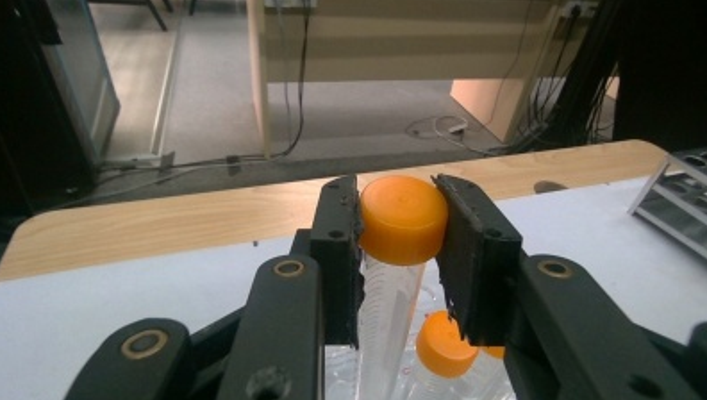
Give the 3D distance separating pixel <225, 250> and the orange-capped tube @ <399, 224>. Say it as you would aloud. two hundred fifty-two millimetres
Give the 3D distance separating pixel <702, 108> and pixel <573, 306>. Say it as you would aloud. one thousand three hundred fifty millimetres
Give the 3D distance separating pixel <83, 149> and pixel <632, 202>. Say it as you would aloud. one thousand three hundred seventy-nine millimetres
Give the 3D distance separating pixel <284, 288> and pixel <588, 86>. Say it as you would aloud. one thousand five hundred sixty-two millimetres
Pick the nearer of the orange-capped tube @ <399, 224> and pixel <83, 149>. the orange-capped tube @ <399, 224>
